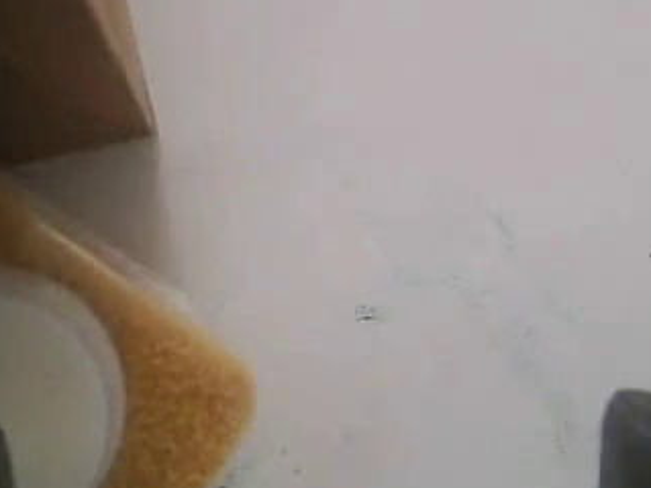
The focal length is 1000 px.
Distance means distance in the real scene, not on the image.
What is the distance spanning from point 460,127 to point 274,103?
0.061 meters

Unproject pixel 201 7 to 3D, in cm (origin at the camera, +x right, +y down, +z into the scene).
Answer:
(-3.8, -7.2, 30.3)

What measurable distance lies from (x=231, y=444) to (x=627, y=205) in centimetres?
20.2

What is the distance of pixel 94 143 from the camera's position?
0.285 metres

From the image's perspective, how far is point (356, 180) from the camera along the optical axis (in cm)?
31.5

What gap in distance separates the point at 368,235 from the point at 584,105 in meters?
0.085

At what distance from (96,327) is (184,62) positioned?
168 mm

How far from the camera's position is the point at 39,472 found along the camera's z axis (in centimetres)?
14.1

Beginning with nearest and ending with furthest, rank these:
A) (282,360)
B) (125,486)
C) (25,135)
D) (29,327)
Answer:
(29,327) < (125,486) < (25,135) < (282,360)

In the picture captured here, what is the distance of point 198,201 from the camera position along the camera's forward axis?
30.4 centimetres

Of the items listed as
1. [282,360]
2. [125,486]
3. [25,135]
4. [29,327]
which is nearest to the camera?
[29,327]

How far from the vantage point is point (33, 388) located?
0.458 ft

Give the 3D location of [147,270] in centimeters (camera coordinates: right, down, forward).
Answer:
(-5.3, 0.8, 30.1)

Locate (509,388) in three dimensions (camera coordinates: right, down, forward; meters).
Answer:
(0.059, 0.046, 0.327)

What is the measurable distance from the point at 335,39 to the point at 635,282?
127mm

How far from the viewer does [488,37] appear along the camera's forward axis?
12.79 inches

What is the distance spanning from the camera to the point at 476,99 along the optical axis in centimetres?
32.4

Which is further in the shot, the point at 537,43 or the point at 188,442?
the point at 537,43

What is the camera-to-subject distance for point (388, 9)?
1.040 ft

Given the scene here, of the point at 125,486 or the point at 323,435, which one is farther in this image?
the point at 323,435

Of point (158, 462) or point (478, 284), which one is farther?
point (478, 284)

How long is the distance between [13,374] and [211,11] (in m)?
0.187

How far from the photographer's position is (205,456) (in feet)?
0.574
